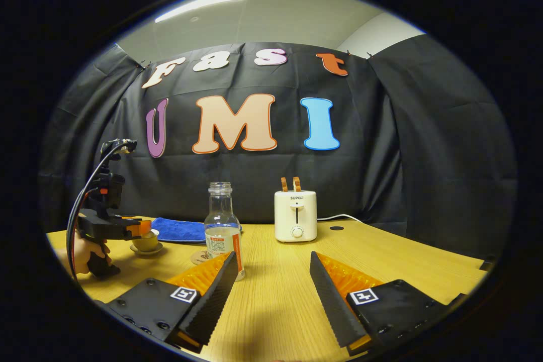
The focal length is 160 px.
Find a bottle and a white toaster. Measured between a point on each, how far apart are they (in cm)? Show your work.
Bottle: at (220, 221), depth ≈ 24.3 cm
White toaster: at (294, 202), depth ≈ 45.4 cm
Gap across the image ≈ 14.0 cm
Depth gap = 45.4 − 24.3 = 21.1 cm
Distance = √(gap across the image² + depth gap²) = √(14.0² + 21.1²) = 25.3 cm
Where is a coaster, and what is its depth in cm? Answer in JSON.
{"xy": [200, 255], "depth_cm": 33.3}
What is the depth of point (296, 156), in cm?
68.3
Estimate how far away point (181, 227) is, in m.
0.479
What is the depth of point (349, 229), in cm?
57.0
